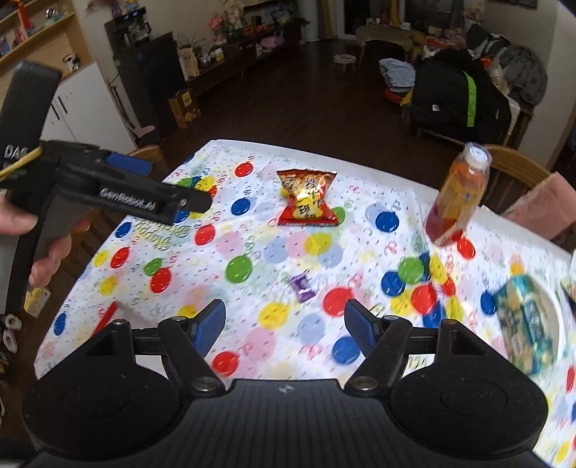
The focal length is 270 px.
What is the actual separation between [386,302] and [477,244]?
0.736 feet

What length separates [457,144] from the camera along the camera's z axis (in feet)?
5.481

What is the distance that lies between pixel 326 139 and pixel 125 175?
6.039ft

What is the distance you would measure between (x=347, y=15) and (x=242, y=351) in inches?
200.01

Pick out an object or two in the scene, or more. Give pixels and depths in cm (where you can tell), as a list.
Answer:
- small purple candy [302, 283]: 40.5 cm
- red snack bag [306, 198]: 44.5 cm
- blue-green snack box [525, 324]
- orange drink bottle [457, 198]: 33.1 cm

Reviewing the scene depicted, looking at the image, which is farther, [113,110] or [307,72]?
[307,72]

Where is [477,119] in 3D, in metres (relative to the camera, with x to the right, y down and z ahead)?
(1.225, -0.765, 1.262)

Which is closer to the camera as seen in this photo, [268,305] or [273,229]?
[268,305]

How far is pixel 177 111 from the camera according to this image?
206.5 cm

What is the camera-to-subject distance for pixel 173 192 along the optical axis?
168mm

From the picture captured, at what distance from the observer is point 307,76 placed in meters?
2.570

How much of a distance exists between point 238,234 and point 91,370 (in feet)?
1.412

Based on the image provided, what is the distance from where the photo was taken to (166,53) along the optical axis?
1712 millimetres

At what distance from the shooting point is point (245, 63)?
8.834 feet

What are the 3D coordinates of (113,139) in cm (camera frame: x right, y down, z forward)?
(-132.9, -77.7, 167.7)

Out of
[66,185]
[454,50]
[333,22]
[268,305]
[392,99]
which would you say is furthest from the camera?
[333,22]

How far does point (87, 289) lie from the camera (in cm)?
43.5

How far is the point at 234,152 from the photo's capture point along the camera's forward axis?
626mm
